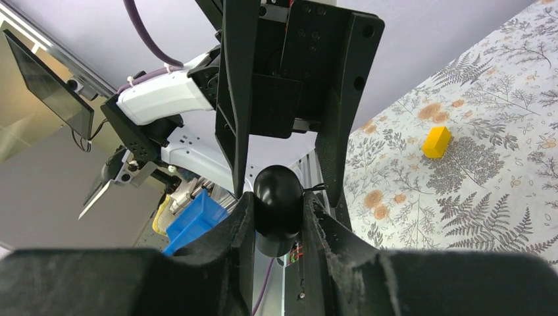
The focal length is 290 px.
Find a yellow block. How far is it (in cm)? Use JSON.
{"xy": [435, 146], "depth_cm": 46.9}
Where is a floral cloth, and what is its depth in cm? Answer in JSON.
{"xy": [471, 200], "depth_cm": 38.8}
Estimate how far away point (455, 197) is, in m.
0.41
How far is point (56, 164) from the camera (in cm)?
200.4
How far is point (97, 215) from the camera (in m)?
2.03
